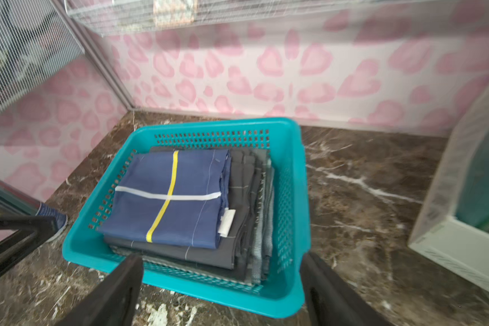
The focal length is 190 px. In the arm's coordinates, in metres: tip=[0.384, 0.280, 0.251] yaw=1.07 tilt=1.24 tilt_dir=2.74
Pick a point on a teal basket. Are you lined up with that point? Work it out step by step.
Teal basket: pixel (275, 299)
Going straight down, the gripper lands at: (254, 307)
Error right in the picture: about 0.020 m
Error up in the picture: about 0.007 m
Picture right, in the arm's axes = (cos(yaw), sin(yaw)) = (cos(1.07), sin(1.07)) = (0.480, 0.877)
Picture up, in the arm's axes = (-sin(yaw), cos(yaw)) = (-0.877, 0.480)
Move = error right * picture right + error up * picture up = 0.020 * (0.480, 0.877) + 0.007 * (-0.877, 0.480) = (0.003, 0.021) m
New position = tip + move = (0.384, 0.280) + (0.003, 0.021) = (0.387, 0.301) m
Length of the move = sqrt(0.003^2 + 0.021^2) = 0.021 m
Lined up (within 0.02 m)? 0.021 >= 0.02, so no
